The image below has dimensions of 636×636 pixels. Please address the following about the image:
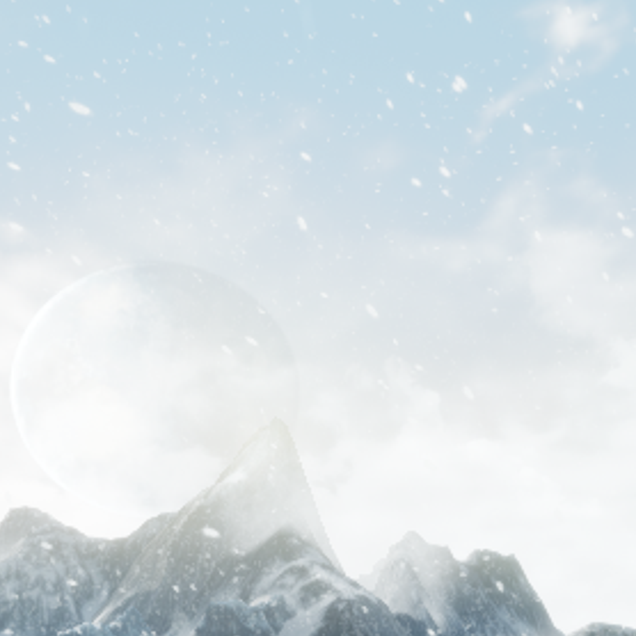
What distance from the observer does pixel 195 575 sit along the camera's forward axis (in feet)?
210

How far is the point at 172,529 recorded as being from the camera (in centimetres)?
7104

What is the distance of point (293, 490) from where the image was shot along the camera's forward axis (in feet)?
250

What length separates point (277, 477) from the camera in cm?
7593

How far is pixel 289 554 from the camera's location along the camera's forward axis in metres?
62.3
